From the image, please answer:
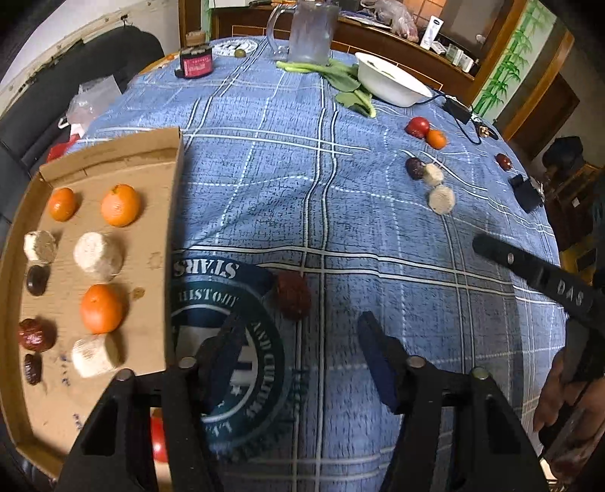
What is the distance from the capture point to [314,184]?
193mm

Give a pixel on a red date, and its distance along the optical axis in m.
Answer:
[293, 299], 0.148 m

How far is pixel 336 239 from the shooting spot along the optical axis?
18.6 centimetres

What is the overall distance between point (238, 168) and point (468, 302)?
0.260m

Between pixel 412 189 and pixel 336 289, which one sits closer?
pixel 336 289

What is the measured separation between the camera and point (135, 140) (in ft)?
0.525

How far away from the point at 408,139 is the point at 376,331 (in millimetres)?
285

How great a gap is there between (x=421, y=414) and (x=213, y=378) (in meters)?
0.067

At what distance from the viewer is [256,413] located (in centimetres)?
12.3

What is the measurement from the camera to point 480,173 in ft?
0.875

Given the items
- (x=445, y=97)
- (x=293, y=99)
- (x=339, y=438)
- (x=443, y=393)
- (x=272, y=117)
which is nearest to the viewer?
(x=443, y=393)

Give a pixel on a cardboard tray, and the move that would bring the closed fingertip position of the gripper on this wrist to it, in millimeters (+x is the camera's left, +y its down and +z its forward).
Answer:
(159, 212), offset (121, -71, 39)

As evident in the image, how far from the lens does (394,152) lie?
224mm

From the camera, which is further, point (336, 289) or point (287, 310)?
point (336, 289)

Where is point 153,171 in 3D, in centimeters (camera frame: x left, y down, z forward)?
(14.6, -8.3, 18.5)

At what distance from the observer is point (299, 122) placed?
9.81 inches

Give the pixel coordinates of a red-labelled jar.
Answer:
(194, 64)

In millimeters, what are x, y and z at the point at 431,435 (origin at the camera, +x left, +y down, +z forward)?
(-34, 48, 40)

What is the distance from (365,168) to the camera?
0.215 m

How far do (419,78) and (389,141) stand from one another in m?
0.744
